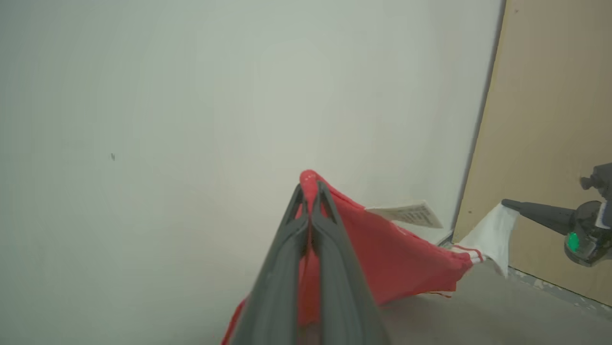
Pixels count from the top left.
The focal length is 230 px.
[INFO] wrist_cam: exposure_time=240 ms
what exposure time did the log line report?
The log line reports an exposure time of 240 ms.
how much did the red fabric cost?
can't tell from the photo
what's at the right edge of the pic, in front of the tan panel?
another dark robot gripper
How far from the wall at column 191, row 96 is the point at column 480, row 184 in cm? No need to be exact. Return JSON.
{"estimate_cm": 123}
For this image, determine the depth of the wall at column 191, row 96. Answer in cm. No need to be exact. Return JSON.
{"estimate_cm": 36}
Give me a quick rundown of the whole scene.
A dark gripper in the foreground is pinching a piece of red fabric with white parts over a grey surface. A second dark gripper on the right holds the white end of the fabric. Behind them are a plain pale wall and a tan panel.
